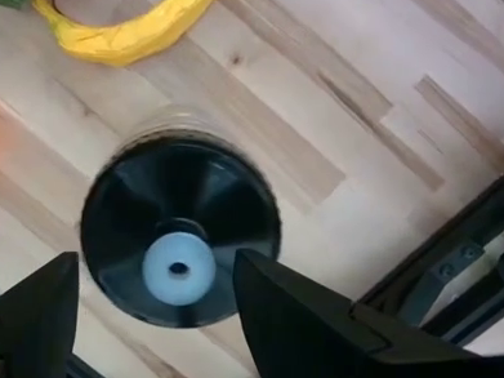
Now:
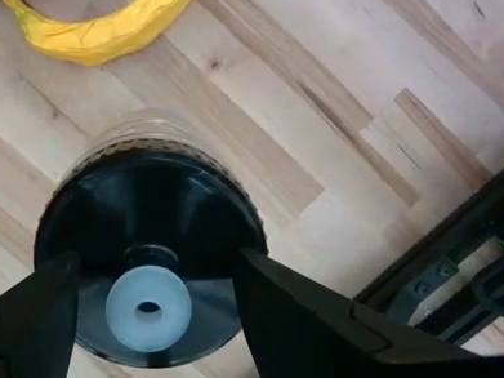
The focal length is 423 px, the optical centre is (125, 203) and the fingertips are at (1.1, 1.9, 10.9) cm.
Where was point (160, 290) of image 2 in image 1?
[189, 253]
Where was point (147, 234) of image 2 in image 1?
[175, 211]
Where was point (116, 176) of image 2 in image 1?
[148, 162]
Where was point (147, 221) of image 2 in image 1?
[175, 200]
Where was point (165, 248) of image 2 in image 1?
[192, 221]
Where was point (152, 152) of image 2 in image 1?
[178, 140]
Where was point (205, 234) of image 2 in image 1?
[225, 206]
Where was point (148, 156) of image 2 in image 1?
[175, 143]
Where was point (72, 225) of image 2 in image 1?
[111, 205]
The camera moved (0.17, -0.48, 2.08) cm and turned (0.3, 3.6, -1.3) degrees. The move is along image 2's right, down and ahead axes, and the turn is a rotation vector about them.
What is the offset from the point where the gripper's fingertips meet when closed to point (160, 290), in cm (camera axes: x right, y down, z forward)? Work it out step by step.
Same point in image 1: (189, 253)
Lens distortion: small
Without the rotation = (189, 253) rotated by (-0.3, -3.6, 1.3) degrees = (161, 256)
Parallax in y = 256 - 290 = -34 px
Pixels from centre = 256 - 203 = 53 px
Depth = (focal length * move down - pixels from centre * move ahead) / parallax = (423 * (-0.48) - 53 * 2.08) / (-34) = (-203.04 - 110.24) / (-34) = -313.28 / (-34) = 9.2 cm
Right of the camera = (x - centre x) * depth / focal length = (160 - 125) * 9.2 / 423 = 0.8 cm
Down from the camera = (y - centre y) * depth / focal length = (290 - 203) * 9.2 / 423 = 1.9 cm
Offset = (right, down, depth) - fingertips = (0.8, 1.9, 9.2) - (1.1, 1.9, 10.9) = (-0.3, 0.0, -1.7) cm
Would closing now pinch that exact spot? yes
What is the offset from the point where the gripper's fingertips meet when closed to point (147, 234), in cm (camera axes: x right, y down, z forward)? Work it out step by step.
Same point in image 1: (175, 211)
Lens distortion: small
Without the rotation = (175, 211) rotated by (-0.3, -3.6, 1.3) degrees = (148, 214)
Parallax in y = 214 - 234 = -20 px
Pixels from centre = 214 - 203 = 11 px
Depth = (focal length * move down - pixels from centre * move ahead) / parallax = (423 * (-0.48) - 11 * 2.08) / (-20) = (-203.04 - 22.88) / (-20) = -225.92 / (-20) = 11.3 cm
Right of the camera = (x - centre x) * depth / focal length = (147 - 125) * 11.3 / 423 = 0.6 cm
Down from the camera = (y - centre y) * depth / focal length = (234 - 203) * 11.3 / 423 = 0.8 cm
Offset = (right, down, depth) - fingertips = (0.6, 0.8, 11.3) - (1.1, 1.9, 10.9) = (-0.5, -1.1, 0.4) cm
Would closing now pinch that exact spot? maybe
